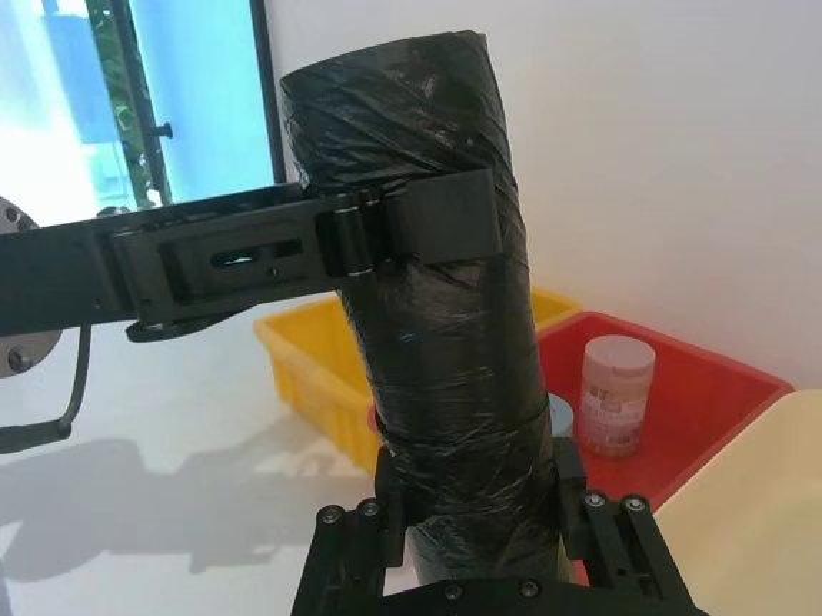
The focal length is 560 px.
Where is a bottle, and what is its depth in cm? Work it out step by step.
Position in the image: (618, 372)
Edge pixels: (607, 454), (622, 337)
Apparent size = √((622 - 607)² + (454 - 337)²) = 118 px
True size ≈ 8.6 cm
Depth = focal length · true size / apparent size = 560 · 8.6 / 118 = 40.8 cm
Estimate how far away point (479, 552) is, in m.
0.155
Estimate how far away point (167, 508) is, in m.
0.381
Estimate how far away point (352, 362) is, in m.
0.537
